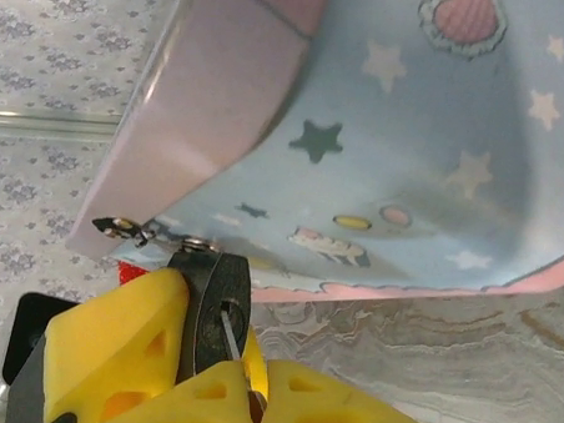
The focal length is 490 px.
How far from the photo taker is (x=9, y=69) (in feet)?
2.257

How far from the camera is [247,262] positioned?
0.374ft

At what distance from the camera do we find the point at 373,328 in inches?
8.06

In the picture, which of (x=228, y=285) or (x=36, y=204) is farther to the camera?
(x=36, y=204)

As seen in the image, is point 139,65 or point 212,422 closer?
point 212,422

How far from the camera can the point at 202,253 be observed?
0.118 meters

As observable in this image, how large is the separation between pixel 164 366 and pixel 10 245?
2.339 ft

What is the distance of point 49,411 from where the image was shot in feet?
0.300

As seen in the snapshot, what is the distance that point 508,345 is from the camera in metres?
0.148

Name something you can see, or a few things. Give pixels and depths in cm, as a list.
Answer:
- thin silver key [231,340]: 10.8 cm

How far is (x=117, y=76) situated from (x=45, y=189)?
21.7 cm

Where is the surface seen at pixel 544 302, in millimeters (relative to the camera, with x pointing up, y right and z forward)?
(-25, 72, 138)

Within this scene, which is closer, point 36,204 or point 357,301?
point 357,301

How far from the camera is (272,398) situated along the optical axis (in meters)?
0.077

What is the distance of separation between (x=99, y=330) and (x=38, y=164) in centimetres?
76.8

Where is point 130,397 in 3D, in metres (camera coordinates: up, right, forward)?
(-0.040, -0.033, 0.103)

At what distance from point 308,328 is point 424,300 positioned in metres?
0.087

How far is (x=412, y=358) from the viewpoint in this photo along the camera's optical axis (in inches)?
7.26
